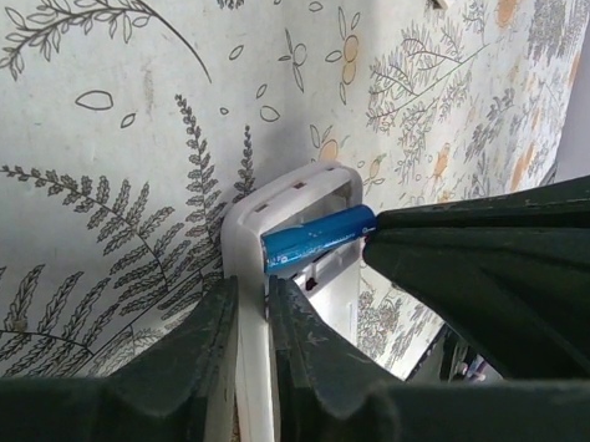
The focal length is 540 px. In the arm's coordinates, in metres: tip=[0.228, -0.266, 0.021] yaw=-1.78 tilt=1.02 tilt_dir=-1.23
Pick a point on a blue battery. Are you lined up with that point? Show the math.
Blue battery: at (298, 243)
Spot straight below the gripper: (258, 290)
Gap right in the image ~ 0.015 m
Gap up in the image ~ 0.010 m
Image right, in the arm's axes = (cos(yaw), sin(yaw)) = (cos(-1.78), sin(-1.78)) = (-0.208, -0.978)
Image up, in the arm's axes = (-sin(yaw), cos(yaw)) = (0.978, -0.208)
Move = gap right * image right + gap up * image up = 0.015 * (-0.208, -0.978) + 0.010 * (0.978, -0.208) = (0.007, -0.017) m
New position = tip + move = (0.228, -0.266) + (0.007, -0.017) = (0.235, -0.283) m
Length of the move = sqrt(0.007**2 + (-0.017)**2) = 0.018 m
Lined up (within 0.02 m)? 0.018 < 0.02, so yes
